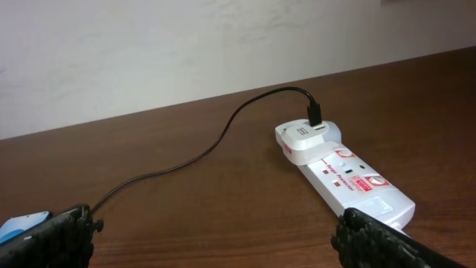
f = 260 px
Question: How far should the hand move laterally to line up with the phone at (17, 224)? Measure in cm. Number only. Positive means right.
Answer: -29.0

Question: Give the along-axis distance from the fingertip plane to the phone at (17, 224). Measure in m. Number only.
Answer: 0.201

